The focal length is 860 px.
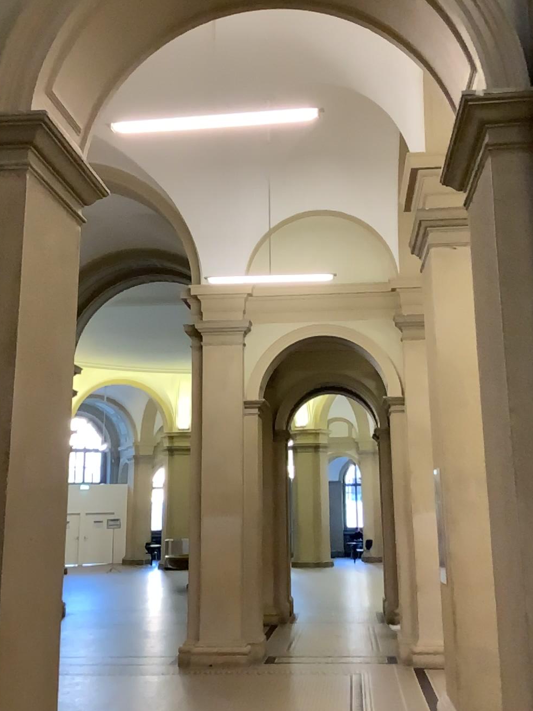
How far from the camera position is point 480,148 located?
3128 millimetres

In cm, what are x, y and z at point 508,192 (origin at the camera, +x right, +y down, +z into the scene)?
(91, -61, 317)

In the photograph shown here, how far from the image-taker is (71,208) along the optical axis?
364 cm

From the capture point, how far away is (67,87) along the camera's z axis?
11.8ft

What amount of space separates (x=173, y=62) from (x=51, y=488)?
212 centimetres

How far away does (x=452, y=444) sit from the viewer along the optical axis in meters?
3.87

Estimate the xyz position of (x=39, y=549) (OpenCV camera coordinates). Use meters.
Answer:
(-0.87, 0.74, 3.37)

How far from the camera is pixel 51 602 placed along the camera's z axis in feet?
11.4

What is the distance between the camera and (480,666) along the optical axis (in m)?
3.50

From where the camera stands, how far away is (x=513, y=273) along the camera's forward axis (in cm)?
312

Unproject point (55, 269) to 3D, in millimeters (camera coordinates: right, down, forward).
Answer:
(-872, -355, 3568)

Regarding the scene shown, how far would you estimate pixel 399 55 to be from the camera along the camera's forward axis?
388cm

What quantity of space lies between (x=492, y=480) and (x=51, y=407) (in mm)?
1744

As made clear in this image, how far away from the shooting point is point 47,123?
3.41 meters
